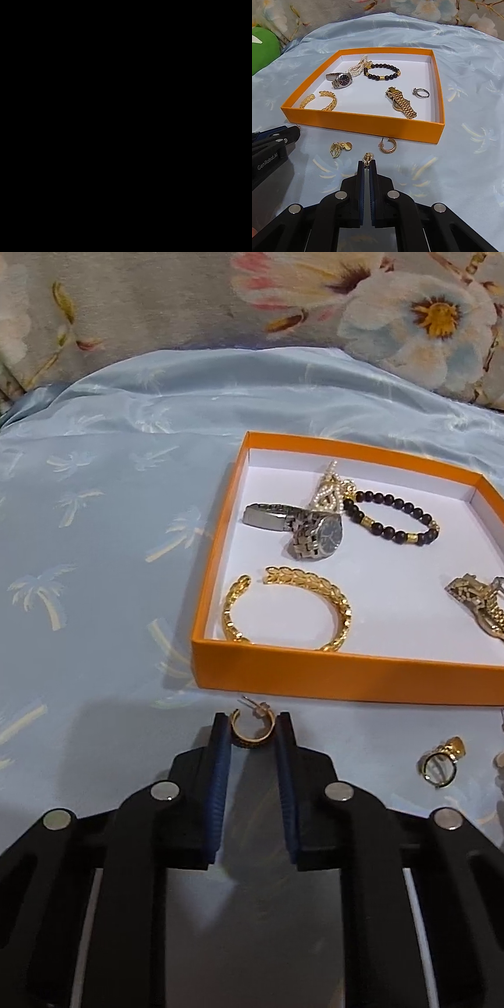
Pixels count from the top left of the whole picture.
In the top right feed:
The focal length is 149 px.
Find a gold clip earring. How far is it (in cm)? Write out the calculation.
Position in the image: (340, 148)
Opposite edges: (330, 152), (350, 142)
Size in the image = √((350 - 330)² + (152 - 142)²) = 22 px
True size ≈ 2.5 cm
Depth = focal length × true size / size in the image = 149 × 2.5 / 22 = 16.9 cm
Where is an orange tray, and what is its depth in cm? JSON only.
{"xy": [361, 128], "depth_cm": 16.4}
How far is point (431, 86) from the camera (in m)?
0.214
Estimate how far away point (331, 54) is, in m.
0.379
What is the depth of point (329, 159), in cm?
15.5
